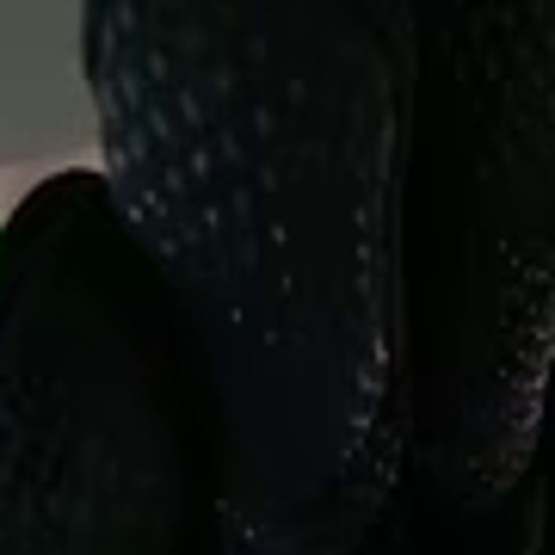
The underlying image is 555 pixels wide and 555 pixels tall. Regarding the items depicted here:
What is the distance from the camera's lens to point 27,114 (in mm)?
268

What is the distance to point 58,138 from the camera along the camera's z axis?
30.5 centimetres

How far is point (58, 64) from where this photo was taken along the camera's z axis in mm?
224

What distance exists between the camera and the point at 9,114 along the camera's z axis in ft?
0.864
